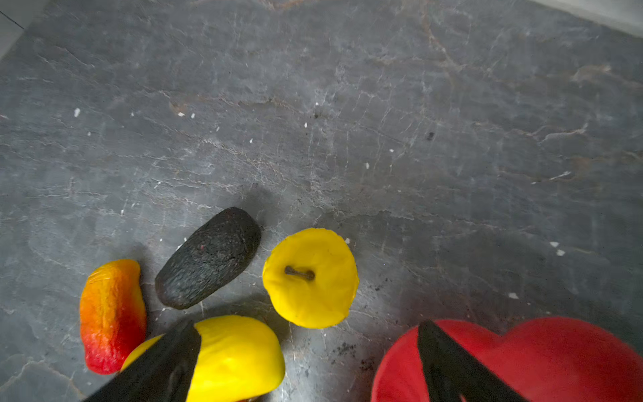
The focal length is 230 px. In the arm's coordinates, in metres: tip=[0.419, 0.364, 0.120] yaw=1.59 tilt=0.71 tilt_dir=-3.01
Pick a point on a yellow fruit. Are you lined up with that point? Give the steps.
Yellow fruit: at (311, 281)
Where the gripper would land if it went straight down: (317, 303)
Offset right in the image ≈ -0.004 m
Offset up in the image ≈ 0.012 m
Image right, in the arm's axes = (cos(yaw), sin(yaw)) = (cos(1.59), sin(1.59)) = (-0.019, 1.000)
Image up, in the arm's axes = (-sin(yaw), cos(yaw)) = (-1.000, -0.019)
Move = offset right × image right + offset up × image up = -0.004 × (-0.019, 1.000) + 0.012 × (-1.000, -0.019) = (-0.012, -0.004) m
Goal = tip + move = (0.419, 0.364) + (-0.012, -0.004) = (0.407, 0.360) m
Distance to move = √((-0.012)² + (-0.004)²) = 0.013 m
Lined up (within 0.02 m)? 0.013 < 0.02, so yes
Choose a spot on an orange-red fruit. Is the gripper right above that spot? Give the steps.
Orange-red fruit: at (112, 306)
Where the gripper would land if it went straight down: (317, 303)
Offset right in the image ≈ -0.170 m
Offset up in the image ≈ -0.010 m
Image right, in the arm's axes = (cos(yaw), sin(yaw)) = (cos(1.59), sin(1.59)) = (-0.019, 1.000)
Image up, in the arm's axes = (-sin(yaw), cos(yaw)) = (-1.000, -0.019)
Move = offset right × image right + offset up × image up = -0.170 × (-0.019, 1.000) + (-0.010) × (-1.000, -0.019) = (0.013, -0.170) m
Goal = tip + move = (0.419, 0.364) + (0.013, -0.170) = (0.432, 0.194) m
Distance to move = √(0.013² + (-0.170)²) = 0.170 m
Lined up (within 0.02 m)? 0.170 ≥ 0.02, so no
